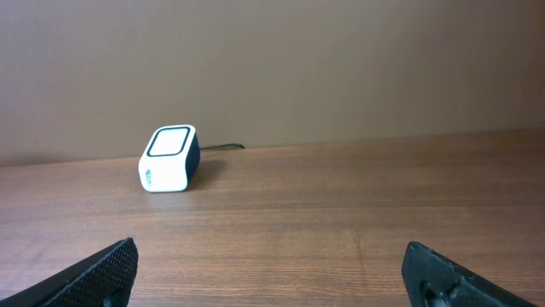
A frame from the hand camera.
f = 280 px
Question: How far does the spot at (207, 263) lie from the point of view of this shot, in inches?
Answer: The depth is 13.4 in.

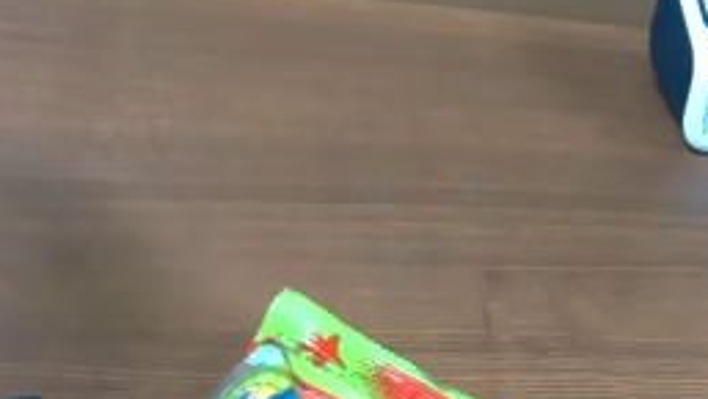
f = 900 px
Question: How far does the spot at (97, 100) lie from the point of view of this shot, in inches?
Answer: The depth is 19.1 in.

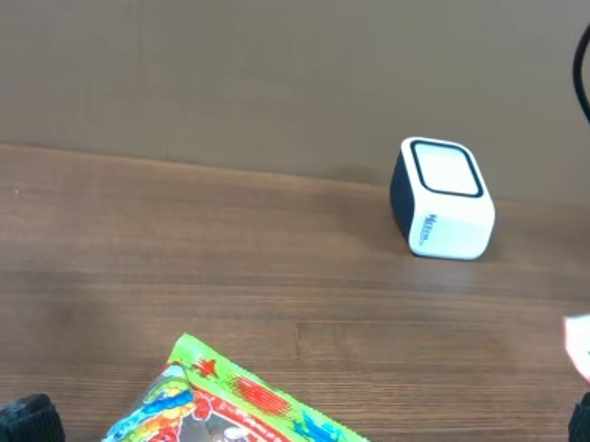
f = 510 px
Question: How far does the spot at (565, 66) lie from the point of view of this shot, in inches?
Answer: The depth is 23.9 in.

